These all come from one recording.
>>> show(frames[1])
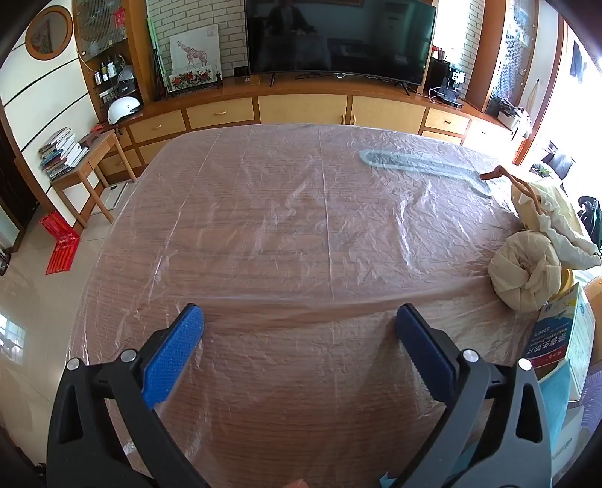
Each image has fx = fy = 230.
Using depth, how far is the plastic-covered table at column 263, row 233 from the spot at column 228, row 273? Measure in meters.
0.033 metres
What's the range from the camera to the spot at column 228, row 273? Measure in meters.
0.123 metres
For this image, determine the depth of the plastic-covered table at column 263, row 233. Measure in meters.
0.140 metres
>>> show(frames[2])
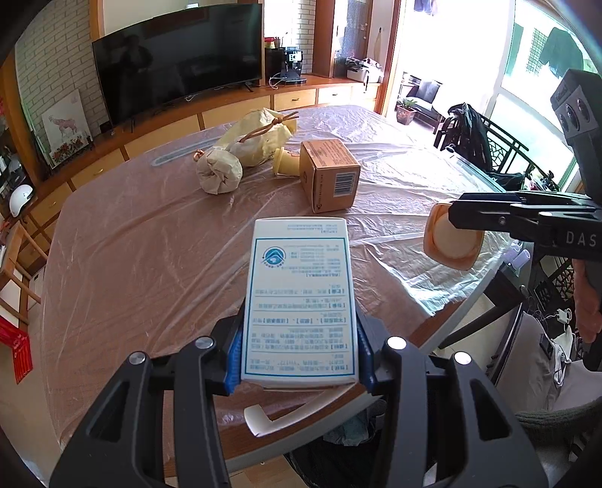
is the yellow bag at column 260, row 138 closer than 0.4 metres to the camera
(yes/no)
yes
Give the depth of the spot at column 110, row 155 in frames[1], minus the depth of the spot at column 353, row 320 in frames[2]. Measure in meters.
1.078 metres
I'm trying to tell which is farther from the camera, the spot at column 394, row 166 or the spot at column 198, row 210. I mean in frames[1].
the spot at column 394, row 166
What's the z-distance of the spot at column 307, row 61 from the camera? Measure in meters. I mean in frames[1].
1.134 metres
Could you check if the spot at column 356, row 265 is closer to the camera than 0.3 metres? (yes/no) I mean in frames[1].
yes
